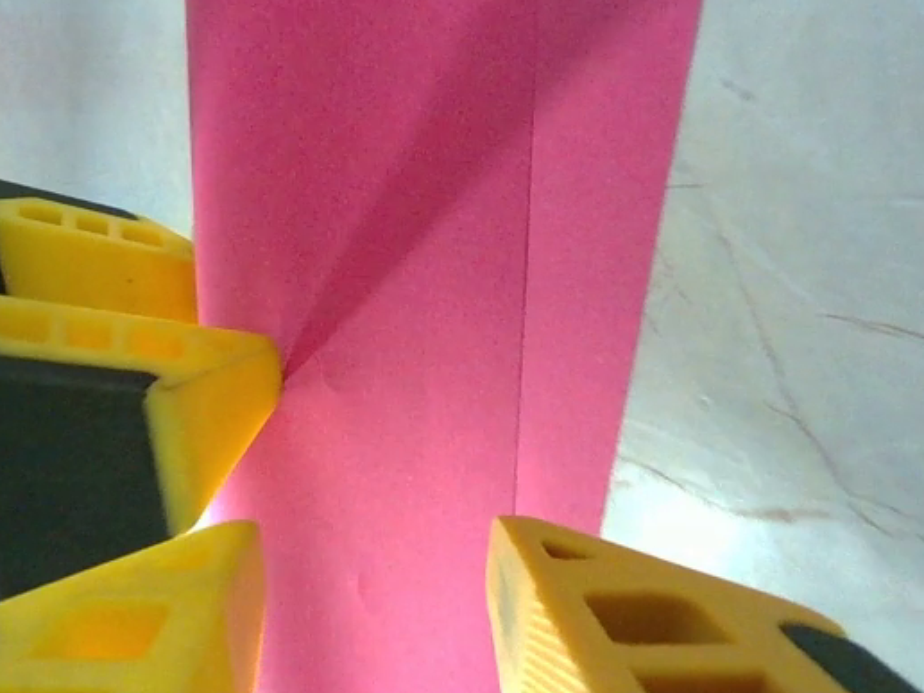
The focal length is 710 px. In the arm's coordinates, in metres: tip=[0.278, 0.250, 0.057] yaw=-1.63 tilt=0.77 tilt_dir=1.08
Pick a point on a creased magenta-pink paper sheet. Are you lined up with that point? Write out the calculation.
Creased magenta-pink paper sheet: at (439, 49)
Where the gripper would land if it went straight down: (546, 451)
Gap right in the picture ~ -0.020 m
Gap up in the picture ~ 0.072 m
Picture right, in the arm's axes = (cos(yaw), sin(yaw)) = (cos(-1.63), sin(-1.63)) = (-0.059, -0.998)
Picture up, in the arm's axes = (-sin(yaw), cos(yaw)) = (0.998, -0.059)
Move = gap right * picture right + gap up * picture up = -0.020 * (-0.059, -0.998) + 0.072 * (0.998, -0.059) = (0.073, 0.016) m
Goal = tip + move = (0.278, 0.250) + (0.073, 0.016) = (0.351, 0.266) m
Length of the move = sqrt(0.073**2 + 0.016**2) = 0.075 m
Lined up (within 0.02 m)? 0.075 >= 0.02, so no
